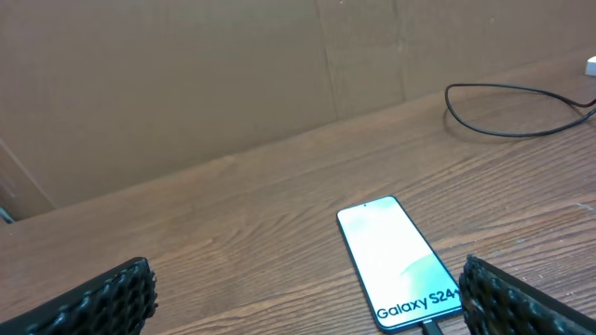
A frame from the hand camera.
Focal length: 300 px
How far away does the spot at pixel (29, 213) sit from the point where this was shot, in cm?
Estimated at 63.1 centimetres.
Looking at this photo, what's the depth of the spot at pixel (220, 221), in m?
About 0.429 metres from the camera.
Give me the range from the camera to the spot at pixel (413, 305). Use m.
It's 0.244 metres away.
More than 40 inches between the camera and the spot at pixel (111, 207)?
no
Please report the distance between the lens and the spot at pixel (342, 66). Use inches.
Its depth is about 23.0 inches.
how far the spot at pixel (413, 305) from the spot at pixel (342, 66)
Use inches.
The distance is about 18.1 inches.
